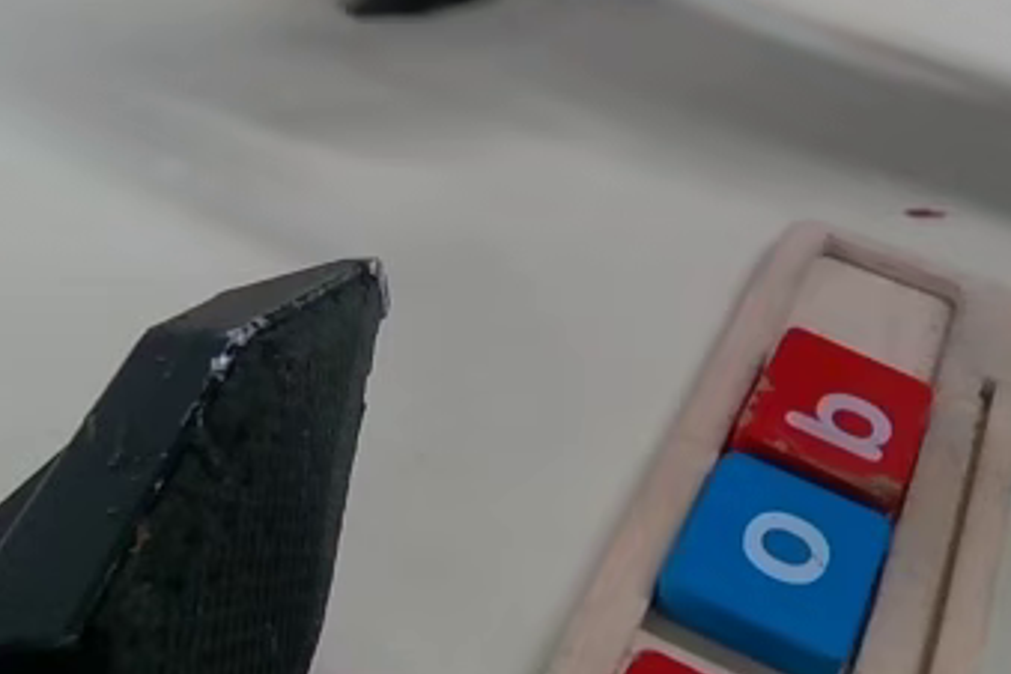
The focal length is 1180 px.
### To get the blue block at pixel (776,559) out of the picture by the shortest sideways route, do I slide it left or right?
right

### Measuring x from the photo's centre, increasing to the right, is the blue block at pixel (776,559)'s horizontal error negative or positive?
positive

